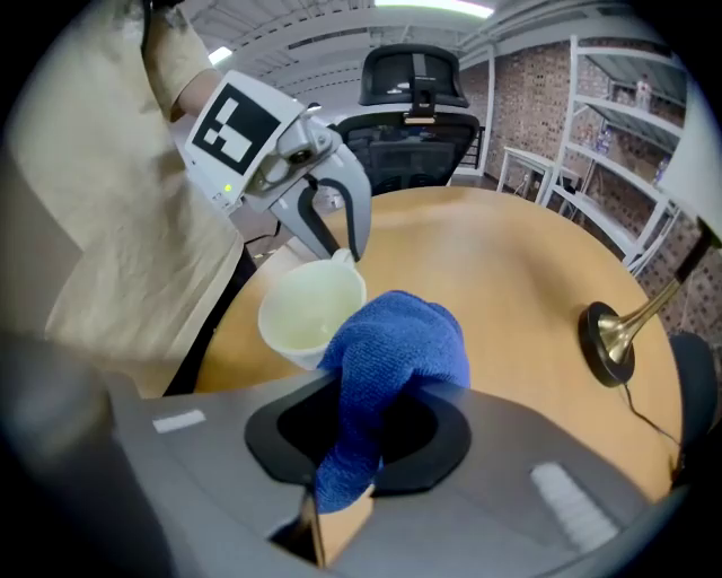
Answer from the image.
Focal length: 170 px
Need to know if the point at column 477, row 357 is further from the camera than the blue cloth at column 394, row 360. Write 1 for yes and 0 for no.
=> 1
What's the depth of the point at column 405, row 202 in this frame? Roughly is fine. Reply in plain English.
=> Around 41 cm.
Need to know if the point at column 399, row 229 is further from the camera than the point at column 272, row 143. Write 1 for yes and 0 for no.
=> 1
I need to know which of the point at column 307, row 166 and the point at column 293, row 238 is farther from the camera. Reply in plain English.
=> The point at column 293, row 238 is the farther one.
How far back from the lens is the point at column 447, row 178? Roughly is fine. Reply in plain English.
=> Approximately 66 cm.
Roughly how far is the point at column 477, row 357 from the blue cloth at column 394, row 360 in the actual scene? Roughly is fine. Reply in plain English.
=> It comes to 15 cm.
